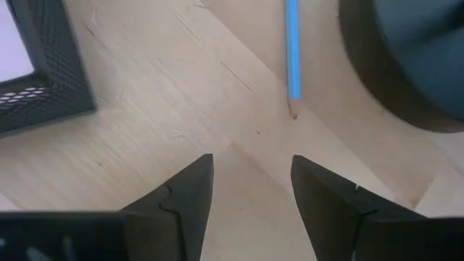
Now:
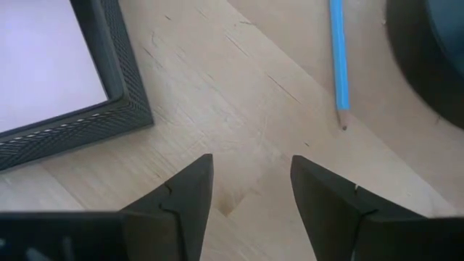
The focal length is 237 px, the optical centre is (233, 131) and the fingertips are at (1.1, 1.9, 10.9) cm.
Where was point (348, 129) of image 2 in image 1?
[298, 118]
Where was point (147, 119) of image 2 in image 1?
[85, 103]
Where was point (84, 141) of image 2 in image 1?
[6, 126]
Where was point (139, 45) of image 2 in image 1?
[81, 23]
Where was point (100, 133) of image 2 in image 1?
[26, 117]
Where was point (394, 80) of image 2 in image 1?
[344, 71]
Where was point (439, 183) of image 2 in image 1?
[384, 173]
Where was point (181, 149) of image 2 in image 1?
[127, 137]
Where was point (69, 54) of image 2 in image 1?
out of view
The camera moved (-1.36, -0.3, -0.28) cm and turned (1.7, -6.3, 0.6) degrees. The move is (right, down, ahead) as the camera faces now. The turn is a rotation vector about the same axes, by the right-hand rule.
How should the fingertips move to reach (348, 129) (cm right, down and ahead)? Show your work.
Match in image 1: (298, 118)
Lens distortion: small
With the camera's turn undone = (298, 118) rotated by (-1.7, 6.3, -0.6) degrees = (327, 124)
Disparity in x = 327 - 348 = -21 px
Pixels from centre = 327 - 233 = 94 px
Depth = (focal length · move right - pixels from centre · move ahead) / disparity = (237 · (-1.36) - 94 · (-0.28)) / (-21) = (-322.32 - (-26.32)) / (-21) = -296 / (-21) = 14.1 cm
Right of the camera = (x - centre x) · depth / focal length = (348 - 233) · 14.1 / 237 = 6.8 cm
Down from the camera = (y - centre y) · depth / focal length = (129 - 131) · 14.1 / 237 = -0.1 cm
Offset = (right, down, depth) - fingertips = (6.8, -0.1, 14.1) - (1.1, 1.9, 10.9) = (5.7, -2.0, 3.2) cm
Between the fingers? no
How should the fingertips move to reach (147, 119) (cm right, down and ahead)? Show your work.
Match in image 1: (85, 103)
Lens distortion: small
With the camera's turn undone = (85, 103) rotated by (-1.7, 6.3, -0.6) degrees = (119, 113)
Disparity in x = 119 - 147 = -28 px
Pixels from centre = 119 - 233 = -114 px
Depth = (focal length · move right - pixels from centre · move ahead) / disparity = (237 · (-1.36) - (-114) · (-0.28)) / (-28) = (-322.32 - 31.92) / (-28) = -354.24 / (-28) = 12.7 cm
Right of the camera = (x - centre x) · depth / focal length = (147 - 233) · 12.7 / 237 = -4.6 cm
Down from the camera = (y - centre y) · depth / focal length = (119 - 131) · 12.7 / 237 = -0.6 cm
Offset = (right, down, depth) - fingertips = (-4.6, -0.6, 12.7) - (1.1, 1.9, 10.9) = (-5.7, -2.5, 1.8) cm
Between the fingers? no
